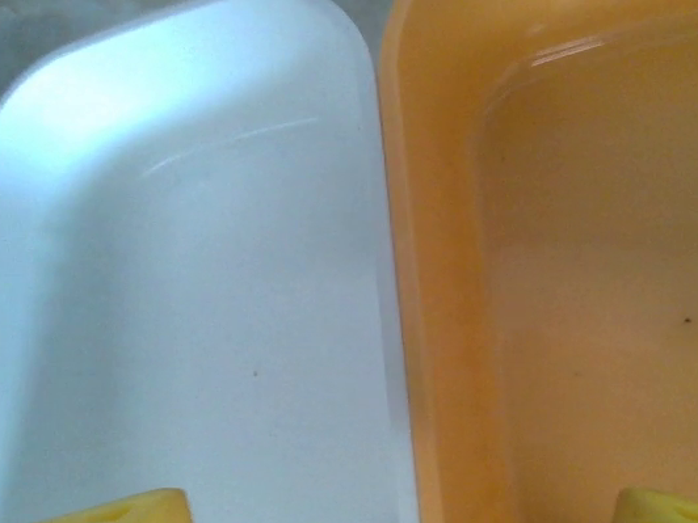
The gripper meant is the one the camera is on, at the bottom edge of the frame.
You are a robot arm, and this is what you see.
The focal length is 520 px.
Work out how far the gripper fingertips are from the orange tray @ 636,289. Use inches.
Approx. 5.0 inches
What's the distance between the gripper's fingertips and the white tray @ 204,302? Use inches.
Approx. 6.6 inches
